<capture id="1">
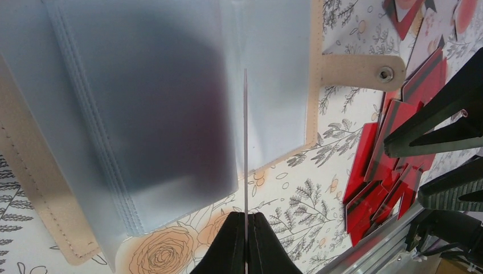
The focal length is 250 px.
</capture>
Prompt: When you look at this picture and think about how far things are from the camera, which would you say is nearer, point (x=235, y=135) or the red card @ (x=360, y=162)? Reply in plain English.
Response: Of the red card @ (x=360, y=162) and point (x=235, y=135), the one nearer the lens is point (x=235, y=135).

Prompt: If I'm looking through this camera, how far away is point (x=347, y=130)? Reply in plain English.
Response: In camera coordinates, point (x=347, y=130) has a depth of 21 centimeters.

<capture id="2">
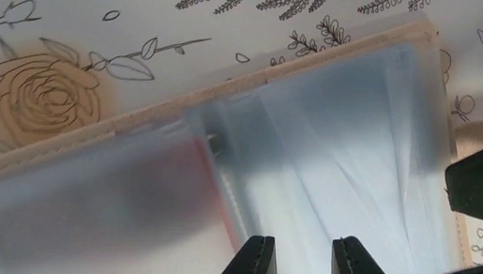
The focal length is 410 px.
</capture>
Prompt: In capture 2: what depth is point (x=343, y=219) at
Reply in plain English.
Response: From the look of it, point (x=343, y=219) is 13 centimeters from the camera.

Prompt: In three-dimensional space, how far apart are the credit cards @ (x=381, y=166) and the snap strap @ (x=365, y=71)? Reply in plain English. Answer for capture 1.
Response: Measured in 3D, the distance from the credit cards @ (x=381, y=166) to the snap strap @ (x=365, y=71) is 16 centimeters.

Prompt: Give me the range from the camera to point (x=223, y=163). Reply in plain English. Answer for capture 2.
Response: Point (x=223, y=163) sits 12 centimeters from the camera.

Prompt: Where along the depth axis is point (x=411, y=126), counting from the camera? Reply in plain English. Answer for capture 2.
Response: The distance from the camera to point (x=411, y=126) comes out to 13 centimeters.

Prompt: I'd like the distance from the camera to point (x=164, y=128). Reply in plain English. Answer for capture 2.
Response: The image puts point (x=164, y=128) at a depth of 11 centimeters.

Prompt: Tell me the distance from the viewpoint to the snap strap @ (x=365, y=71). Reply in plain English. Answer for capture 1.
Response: The distance between the lens and the snap strap @ (x=365, y=71) is 15 centimeters.

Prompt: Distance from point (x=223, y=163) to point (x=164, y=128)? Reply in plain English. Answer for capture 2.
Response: The actual distance between point (x=164, y=128) and point (x=223, y=163) is close to 2 centimeters.

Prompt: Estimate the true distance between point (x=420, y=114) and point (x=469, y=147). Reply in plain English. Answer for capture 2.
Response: Straight-line distance, point (x=420, y=114) to point (x=469, y=147): 3 centimeters.

